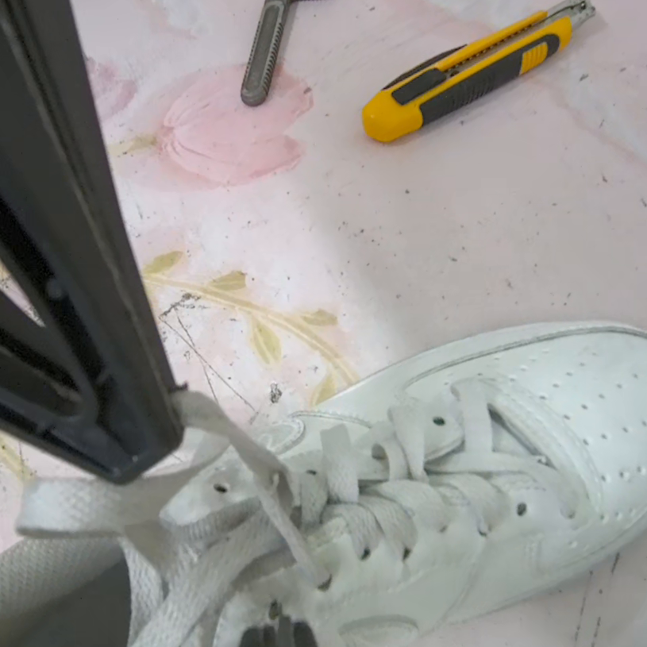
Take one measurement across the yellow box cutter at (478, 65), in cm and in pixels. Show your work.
Physical size ≈ 15.9 cm
Edge pixels: (363, 124), (593, 7)
Size in the image = sqrt((593 - 363)^2 + (124 - 7)^2) = 258 px
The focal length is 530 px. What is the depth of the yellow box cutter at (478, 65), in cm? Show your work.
Depth = focal length * physical size / size in the image = 530 * 15.9 / 258 = 32.7 cm
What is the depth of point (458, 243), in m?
0.286
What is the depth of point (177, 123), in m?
0.369
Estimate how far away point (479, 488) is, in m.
0.150
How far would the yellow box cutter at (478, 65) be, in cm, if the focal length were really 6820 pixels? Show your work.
Depth = focal length * physical size / size in the image = 6820 * 15.9 / 258 = 420.3 cm
